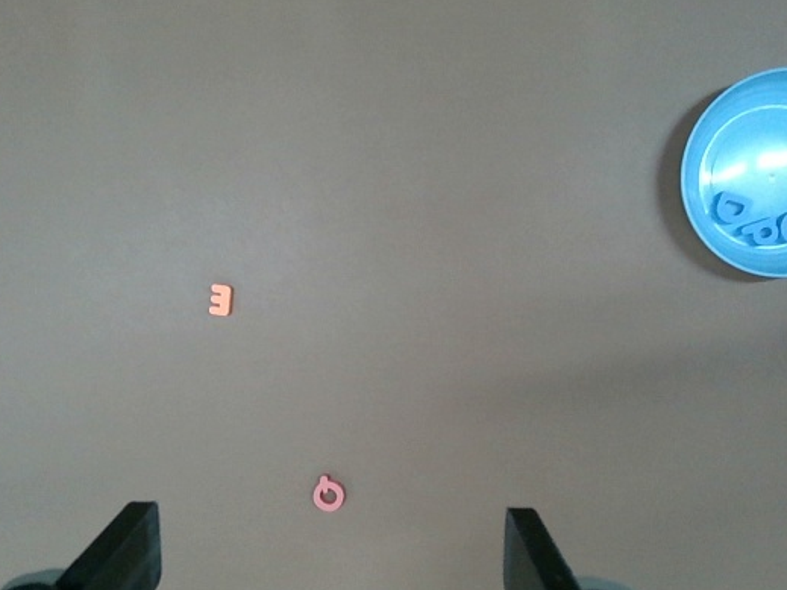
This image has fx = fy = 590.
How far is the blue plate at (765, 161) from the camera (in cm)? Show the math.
Actual size ~ 19.4 cm
Edge pixels: (766, 72), (766, 275)
Size in the image = 275 - 72 = 203 px
Distance = focal length * actual size / size in the image = 590 * 19.4 / 203 = 56.4 cm
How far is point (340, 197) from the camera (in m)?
0.610
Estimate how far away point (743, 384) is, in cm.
60.1
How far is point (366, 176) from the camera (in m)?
0.607
